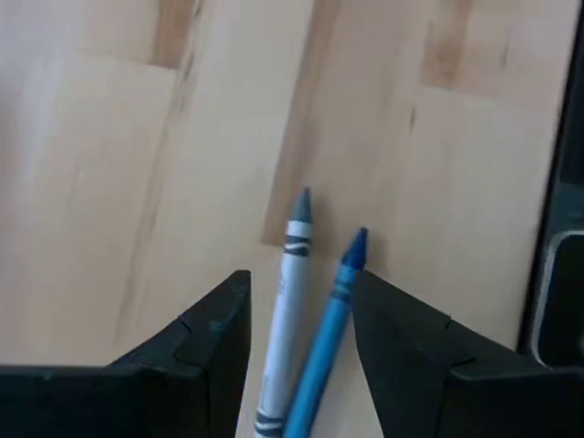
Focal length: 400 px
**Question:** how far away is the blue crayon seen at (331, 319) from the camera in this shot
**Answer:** 13.3 centimeters

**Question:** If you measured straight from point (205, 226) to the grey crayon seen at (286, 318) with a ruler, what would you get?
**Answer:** 4.3 centimeters

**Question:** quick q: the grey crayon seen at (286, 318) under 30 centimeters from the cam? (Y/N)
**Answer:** Y

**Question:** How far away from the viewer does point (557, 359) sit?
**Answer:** 11.8 centimeters

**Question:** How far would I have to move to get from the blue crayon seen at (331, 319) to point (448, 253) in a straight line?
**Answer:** 4.8 centimeters

